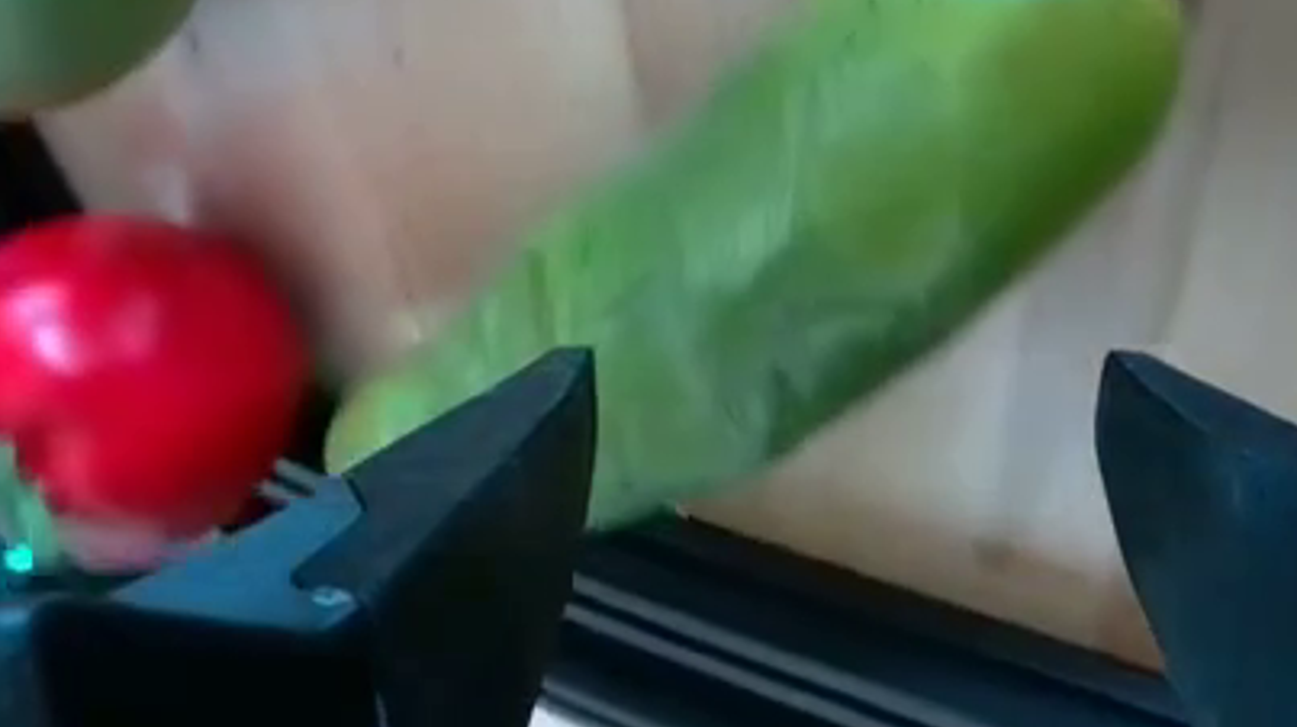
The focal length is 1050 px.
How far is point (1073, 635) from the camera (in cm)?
19.5
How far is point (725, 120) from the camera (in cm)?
12.0
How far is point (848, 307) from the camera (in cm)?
11.3
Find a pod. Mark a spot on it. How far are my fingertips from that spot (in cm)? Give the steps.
Where the fingertips would meet: pixel (859, 395), depth ≈ 11.0 cm
Pod: pixel (831, 188), depth ≈ 10.8 cm
Ahead = object depth − fingertip depth = 10.8 − 11.0 = -0.2 cm
Right of the fingertips ≈ -0.3 cm
Down from the fingertips ≈ -2.2 cm
Total distance = √(ahead² + right² + down²) = √((-0.2)² + (-0.3)² + (-2.2)²) = 2.2 cm
